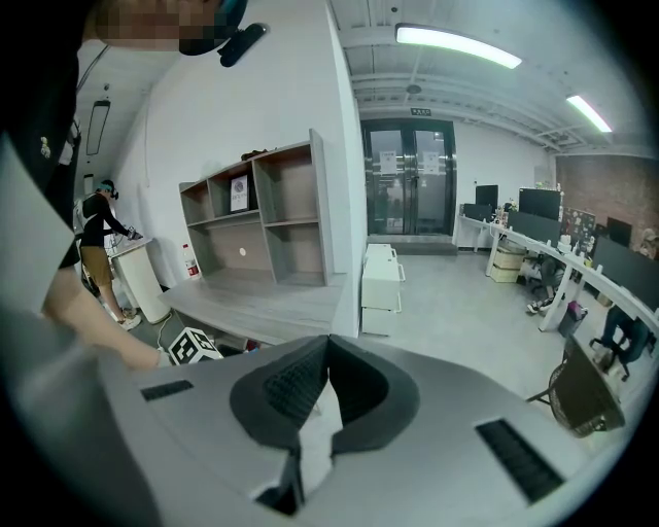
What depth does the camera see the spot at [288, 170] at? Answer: 2.0 ft
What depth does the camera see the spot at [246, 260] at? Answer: 2.9 ft
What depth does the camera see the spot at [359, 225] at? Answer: 3.2 ft
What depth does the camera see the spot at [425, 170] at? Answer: 8.3 ft
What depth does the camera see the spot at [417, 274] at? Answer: 6.9 ft
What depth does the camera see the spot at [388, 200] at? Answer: 9.6 ft
